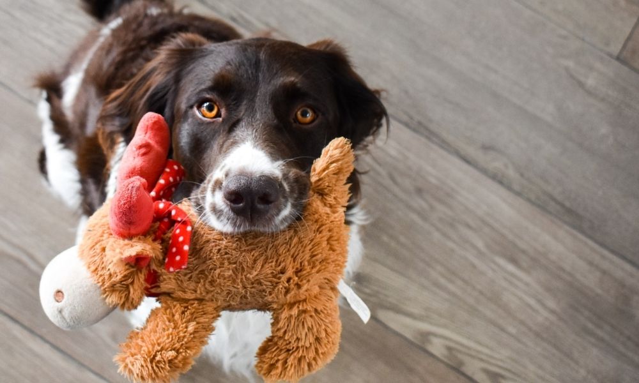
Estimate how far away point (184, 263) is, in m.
0.83
